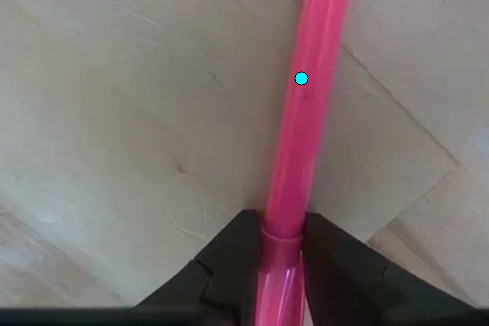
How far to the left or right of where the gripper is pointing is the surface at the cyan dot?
right: 0.3 centimeters
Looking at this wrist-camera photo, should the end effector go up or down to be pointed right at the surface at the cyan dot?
up
